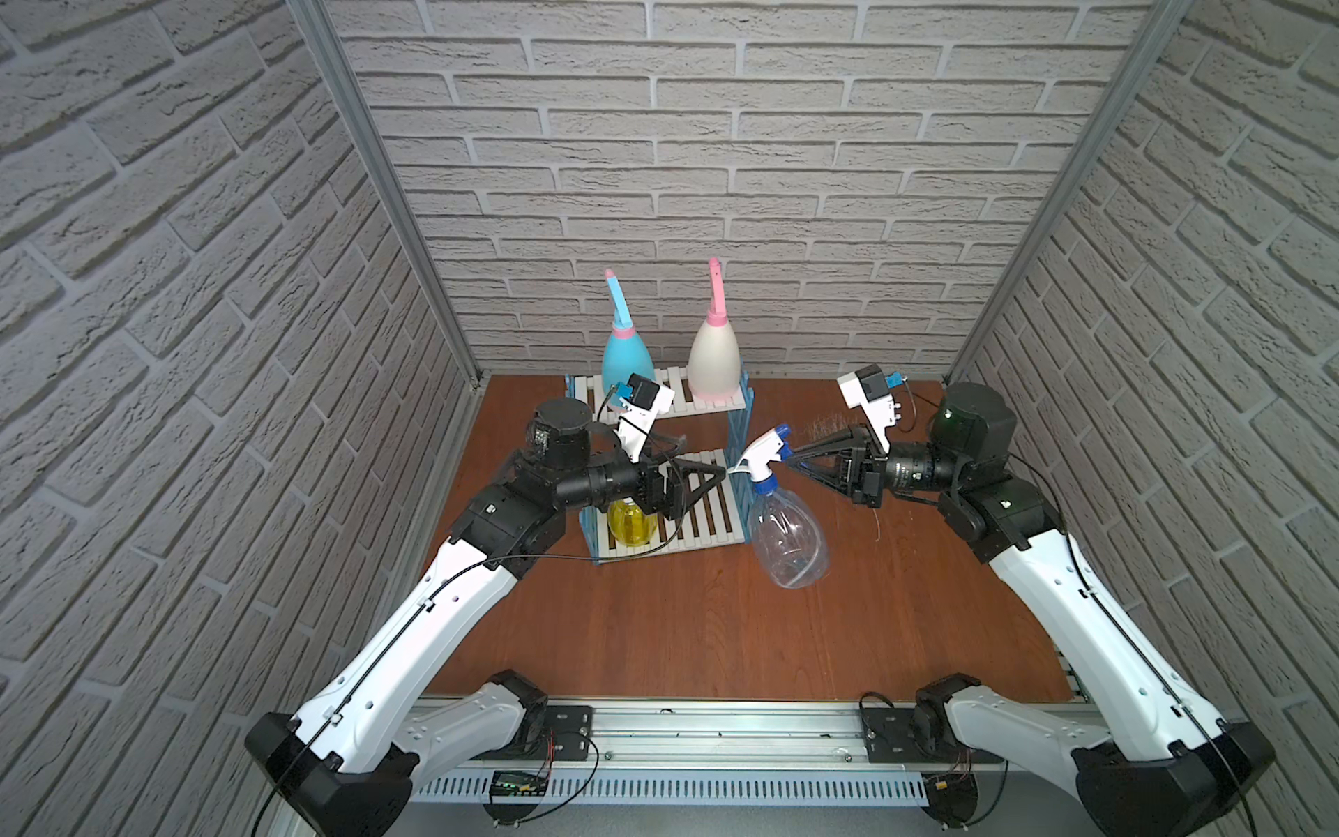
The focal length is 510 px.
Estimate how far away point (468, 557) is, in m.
0.45
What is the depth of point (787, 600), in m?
0.89
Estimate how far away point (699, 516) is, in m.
0.97
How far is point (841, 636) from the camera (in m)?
0.86
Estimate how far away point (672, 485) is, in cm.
53.5
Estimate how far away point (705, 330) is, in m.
0.74
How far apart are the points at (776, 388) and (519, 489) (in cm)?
82.0
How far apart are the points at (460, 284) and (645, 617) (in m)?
0.78
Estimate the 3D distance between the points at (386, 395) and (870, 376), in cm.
83.4
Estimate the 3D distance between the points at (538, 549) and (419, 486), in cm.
70.2
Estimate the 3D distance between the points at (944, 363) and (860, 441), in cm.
82.5
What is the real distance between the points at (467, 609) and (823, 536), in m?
0.41
